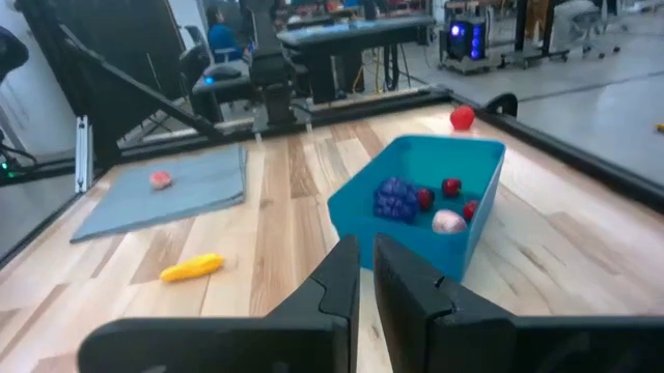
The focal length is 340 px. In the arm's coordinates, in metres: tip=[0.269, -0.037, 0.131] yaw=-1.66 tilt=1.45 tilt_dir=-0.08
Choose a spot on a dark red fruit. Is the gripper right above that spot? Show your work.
Dark red fruit: pixel (450, 182)
Spot straight below the gripper: below the image
Offset right in the image ≈ 0.118 m
Offset up in the image ≈ 0.268 m
Image right, in the arm's axes = (cos(yaw), sin(yaw)) = (cos(-1.66), sin(-1.66)) = (-0.089, -0.996)
Image up, in the arm's axes = (-sin(yaw), cos(yaw)) = (0.996, -0.089)
Move = offset right × image right + offset up × image up = 0.118 × (-0.089, -0.996) + 0.268 × (0.996, -0.089) = (0.256, -0.141) m
Goal = tip + move = (0.269, -0.037) + (0.256, -0.141) = (0.525, -0.178) m
Length of the move = √(0.256² + (-0.141)²) = 0.292 m
Lined up (within 0.02 m)? 0.292 ≥ 0.02, so no
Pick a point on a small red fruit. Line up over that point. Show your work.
Small red fruit: pixel (425, 195)
Spot straight below the gripper: below the image
Offset right in the image ≈ 0.082 m
Offset up in the image ≈ 0.243 m
Image right, in the arm's axes = (cos(yaw), sin(yaw)) = (cos(-1.66), sin(-1.66)) = (-0.089, -0.996)
Image up, in the arm's axes = (-sin(yaw), cos(yaw)) = (0.996, -0.089)
Move = offset right × image right + offset up × image up = 0.082 × (-0.089, -0.996) + 0.243 × (0.996, -0.089) = (0.235, -0.103) m
Goal = tip + move = (0.269, -0.037) + (0.235, -0.103) = (0.504, -0.140) m
Length of the move = √(0.235² + (-0.103)²) = 0.257 m
Lined up to begin with (within 0.02 m)? 0.257 ≥ 0.02, so no
